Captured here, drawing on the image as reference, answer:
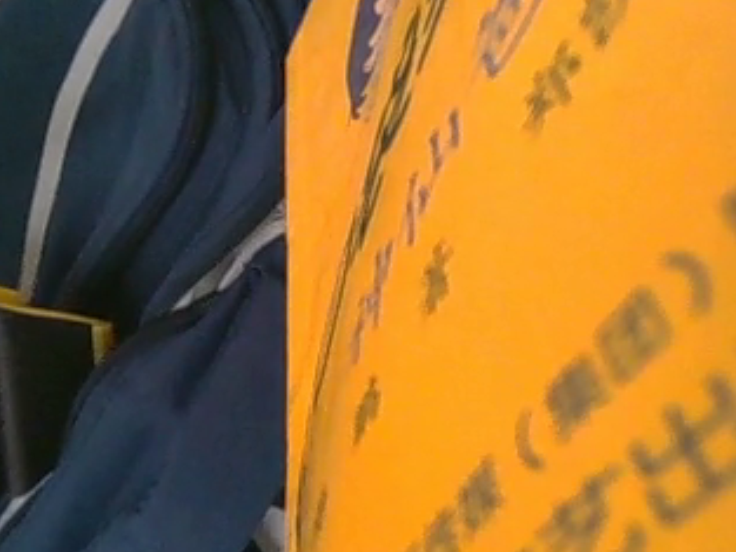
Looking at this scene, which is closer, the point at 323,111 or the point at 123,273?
the point at 323,111

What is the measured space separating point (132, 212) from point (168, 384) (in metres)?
0.069

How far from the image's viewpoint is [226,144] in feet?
1.002

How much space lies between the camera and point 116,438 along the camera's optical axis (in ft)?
0.863

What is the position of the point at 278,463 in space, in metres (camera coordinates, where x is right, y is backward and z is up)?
(-0.026, -0.261, -0.054)

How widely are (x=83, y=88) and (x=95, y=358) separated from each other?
0.388 feet

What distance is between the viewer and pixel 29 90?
37.8 centimetres

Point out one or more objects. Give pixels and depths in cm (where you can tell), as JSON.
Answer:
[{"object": "book", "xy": [718, 320]}, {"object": "bag", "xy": [62, 88], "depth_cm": 36.5}]

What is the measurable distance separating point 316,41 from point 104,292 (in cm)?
16.5

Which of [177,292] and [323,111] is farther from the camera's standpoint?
[177,292]

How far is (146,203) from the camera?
0.303 m

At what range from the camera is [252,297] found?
0.271m

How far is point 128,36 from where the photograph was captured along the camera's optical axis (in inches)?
13.33

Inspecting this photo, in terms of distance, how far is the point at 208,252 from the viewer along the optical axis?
29.3 cm

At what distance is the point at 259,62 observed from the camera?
0.304m

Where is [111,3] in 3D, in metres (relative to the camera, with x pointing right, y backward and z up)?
(-0.095, -0.353, 0.101)

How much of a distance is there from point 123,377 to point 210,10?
12.9 centimetres
